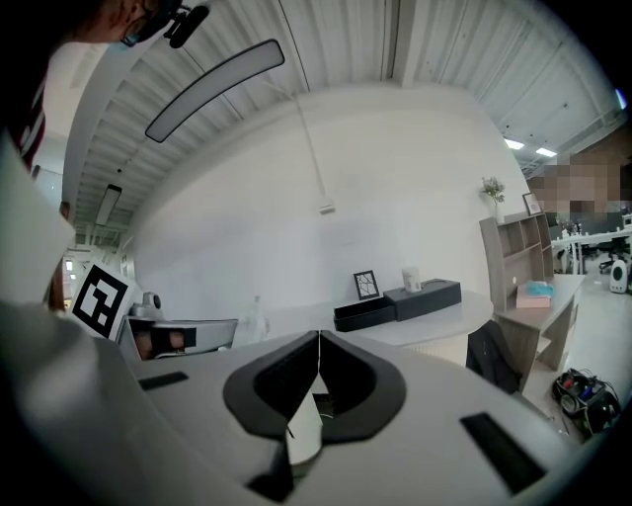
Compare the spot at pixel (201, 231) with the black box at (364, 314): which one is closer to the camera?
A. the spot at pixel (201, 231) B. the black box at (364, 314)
B
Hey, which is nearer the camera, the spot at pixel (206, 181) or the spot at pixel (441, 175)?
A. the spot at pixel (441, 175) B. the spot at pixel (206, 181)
A
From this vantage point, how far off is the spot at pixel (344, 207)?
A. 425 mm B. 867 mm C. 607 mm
B
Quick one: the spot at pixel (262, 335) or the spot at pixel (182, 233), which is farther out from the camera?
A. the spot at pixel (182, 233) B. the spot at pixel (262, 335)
A
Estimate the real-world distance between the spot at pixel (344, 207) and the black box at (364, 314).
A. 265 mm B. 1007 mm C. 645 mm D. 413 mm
C
